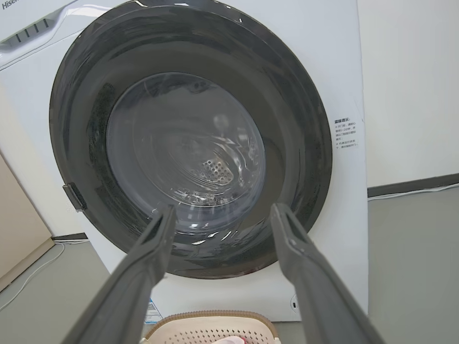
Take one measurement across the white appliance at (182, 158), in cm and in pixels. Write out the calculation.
Physical size ≈ 60.0 cm
Edge pixels: (43, 159), (364, 157)
Apparent size = √((364 - 43)² + (159 - 157)²) = 321 px
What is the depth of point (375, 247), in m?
0.730
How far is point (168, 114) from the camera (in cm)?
40.7
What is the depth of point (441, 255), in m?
0.628
